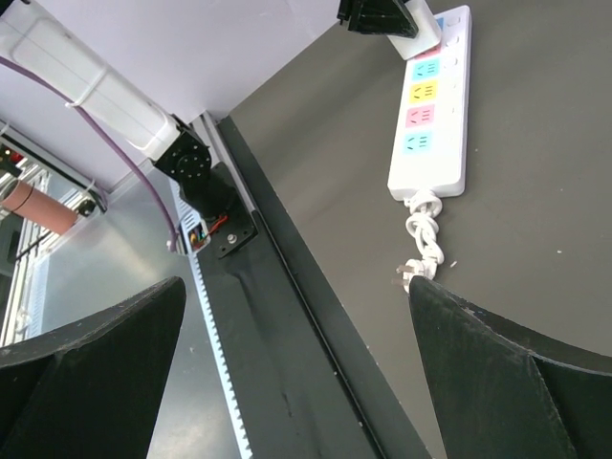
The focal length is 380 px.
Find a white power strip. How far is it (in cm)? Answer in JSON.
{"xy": [427, 162], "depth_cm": 41.1}
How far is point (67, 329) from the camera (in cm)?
9.2
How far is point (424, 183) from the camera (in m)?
0.401
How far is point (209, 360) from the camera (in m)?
0.459
